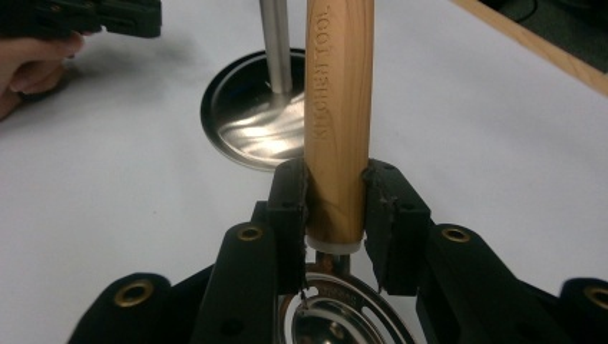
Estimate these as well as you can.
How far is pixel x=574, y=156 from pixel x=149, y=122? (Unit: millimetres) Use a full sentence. The vector from pixel x=574, y=156 to pixel x=149, y=122 has a length of 357 millimetres.
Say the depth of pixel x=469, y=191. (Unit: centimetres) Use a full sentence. Along the camera's viewing axis, pixel x=469, y=191 is 23.6 centimetres out.
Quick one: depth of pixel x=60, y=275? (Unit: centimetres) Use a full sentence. The range from the camera to pixel x=60, y=275 is 20.7 centimetres.
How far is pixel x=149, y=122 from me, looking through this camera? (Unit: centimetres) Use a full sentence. Relative to the camera, pixel x=149, y=122 sits at a depth of 27.4 centimetres.
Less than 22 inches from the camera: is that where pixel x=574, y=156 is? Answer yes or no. Yes
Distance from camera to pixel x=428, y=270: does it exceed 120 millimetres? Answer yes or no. No
